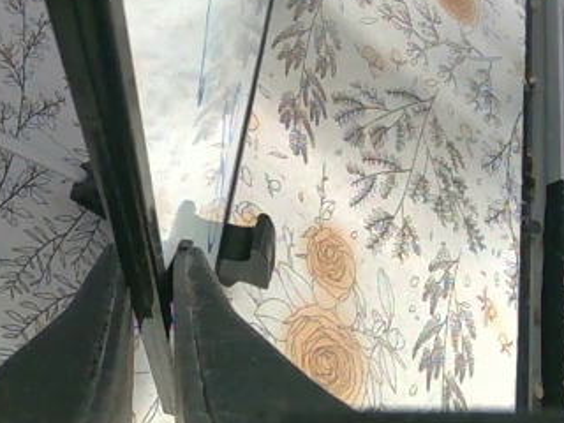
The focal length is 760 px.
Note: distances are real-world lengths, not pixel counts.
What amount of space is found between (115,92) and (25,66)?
187mm

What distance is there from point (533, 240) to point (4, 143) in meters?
0.293

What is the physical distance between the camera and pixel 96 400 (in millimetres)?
74

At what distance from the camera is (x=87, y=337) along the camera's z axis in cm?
9.4

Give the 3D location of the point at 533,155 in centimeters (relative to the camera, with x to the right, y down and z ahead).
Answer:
(14.1, -3.3, 45.7)

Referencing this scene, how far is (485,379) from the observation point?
0.355 m

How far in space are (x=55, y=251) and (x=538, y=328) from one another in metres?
0.259

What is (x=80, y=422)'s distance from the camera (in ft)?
0.222

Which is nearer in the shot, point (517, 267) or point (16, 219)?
point (16, 219)

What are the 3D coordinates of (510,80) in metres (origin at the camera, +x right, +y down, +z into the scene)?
(0.133, -0.079, 0.472)

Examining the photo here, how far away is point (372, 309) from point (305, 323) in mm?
38

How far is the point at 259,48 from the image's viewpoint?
1.060ft

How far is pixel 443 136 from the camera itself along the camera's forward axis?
401 mm

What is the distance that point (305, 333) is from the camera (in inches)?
11.53

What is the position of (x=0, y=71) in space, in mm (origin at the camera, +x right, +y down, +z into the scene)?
(-95, -47, 242)

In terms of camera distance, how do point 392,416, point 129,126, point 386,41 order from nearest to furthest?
point 392,416, point 129,126, point 386,41

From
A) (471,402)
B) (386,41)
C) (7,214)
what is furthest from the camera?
(386,41)

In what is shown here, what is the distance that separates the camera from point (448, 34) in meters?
0.445

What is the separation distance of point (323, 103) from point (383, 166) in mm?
41

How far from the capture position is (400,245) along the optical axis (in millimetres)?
349

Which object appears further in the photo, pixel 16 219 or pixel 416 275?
pixel 416 275

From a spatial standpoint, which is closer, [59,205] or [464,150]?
[59,205]

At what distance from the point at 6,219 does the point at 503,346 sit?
24.2 cm
